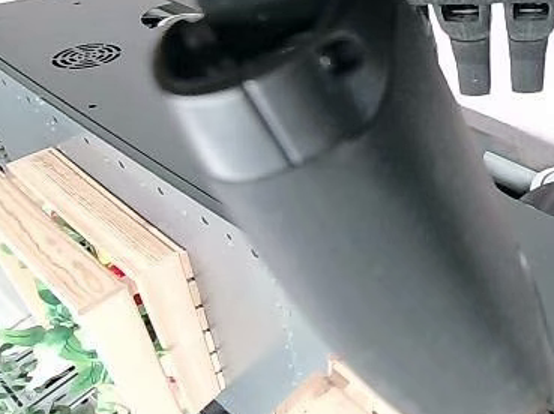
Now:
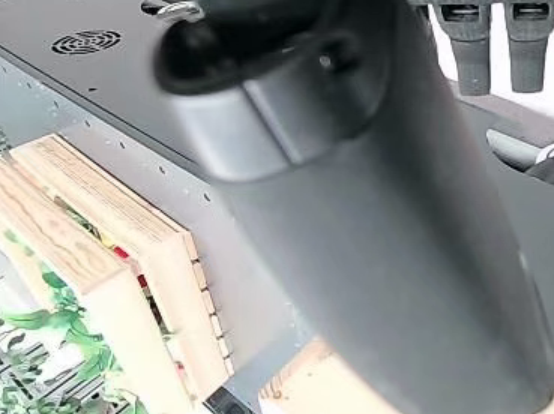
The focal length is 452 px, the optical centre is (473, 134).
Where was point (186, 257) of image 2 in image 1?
[182, 275]
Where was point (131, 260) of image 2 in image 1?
[127, 279]
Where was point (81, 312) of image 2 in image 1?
[76, 329]
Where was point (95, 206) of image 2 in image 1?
[92, 223]
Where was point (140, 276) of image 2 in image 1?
[136, 295]
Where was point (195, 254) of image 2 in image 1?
[191, 272]
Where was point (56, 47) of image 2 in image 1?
[56, 60]
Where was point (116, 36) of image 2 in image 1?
[116, 50]
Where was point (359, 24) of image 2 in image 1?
on the gripper
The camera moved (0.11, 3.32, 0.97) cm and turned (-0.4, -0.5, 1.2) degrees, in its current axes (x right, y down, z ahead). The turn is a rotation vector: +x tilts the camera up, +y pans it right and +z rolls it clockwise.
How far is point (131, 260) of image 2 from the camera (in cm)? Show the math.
Match in image 1: (127, 279)
Lens distortion: small
With the camera's turn undone = (127, 279) rotated by (0.4, 0.5, -1.2) degrees = (137, 282)
Shift in y = 282 - 260 = 22 px
Pixels from centre = 282 - 134 = 148 px
Depth = (focal length × move down - pixels from centre × move ahead) / shift = (452 × 3.32 - 148 × 0.97) / 22 = (1500.64 - 143.56) / 22 = 1357.08 / 22 = 61.7 cm
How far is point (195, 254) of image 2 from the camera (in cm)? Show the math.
Match in image 1: (191, 272)
Lens distortion: small
With the camera's turn undone = (191, 272) rotated by (0.4, 0.5, -1.2) degrees = (200, 274)
Shift in y = 274 - 254 = 20 px
Pixels from centre = 274 - 134 = 140 px
Depth = (focal length × move down - pixels from centre × move ahead) / shift = (452 × 3.32 - 140 × 0.97) / 20 = (1500.64 - 135.8) / 20 = 1364.84 / 20 = 68.2 cm
